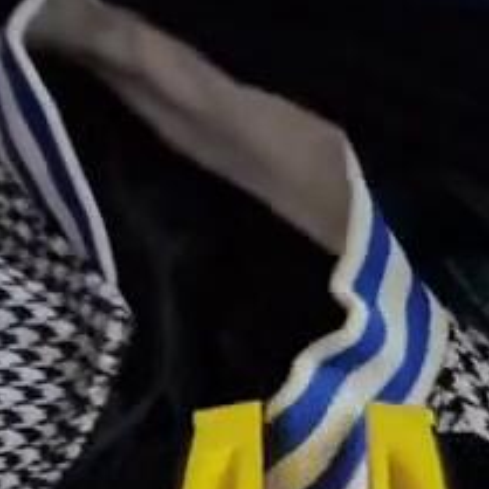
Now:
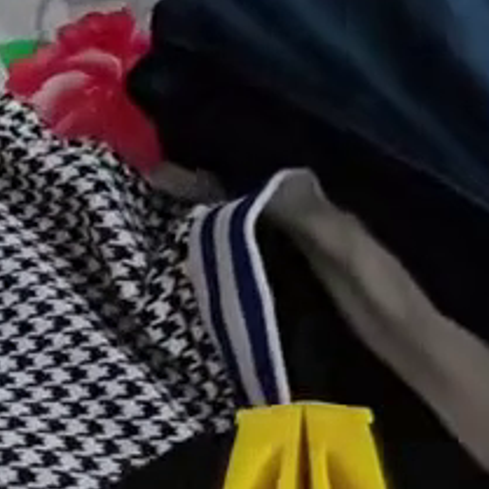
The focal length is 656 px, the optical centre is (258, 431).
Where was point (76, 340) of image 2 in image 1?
out of view
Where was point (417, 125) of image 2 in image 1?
out of view
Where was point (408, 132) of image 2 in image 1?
out of view
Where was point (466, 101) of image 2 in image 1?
out of view
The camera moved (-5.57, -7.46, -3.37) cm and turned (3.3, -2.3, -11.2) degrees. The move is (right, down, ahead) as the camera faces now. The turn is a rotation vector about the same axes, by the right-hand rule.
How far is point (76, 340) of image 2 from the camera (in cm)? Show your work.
Same point in image 1: out of view, so can't triangulate
Depth ≈ 32.6 cm
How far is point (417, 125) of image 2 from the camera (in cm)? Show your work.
Same point in image 1: out of view, so can't triangulate
Depth ≈ 25.1 cm
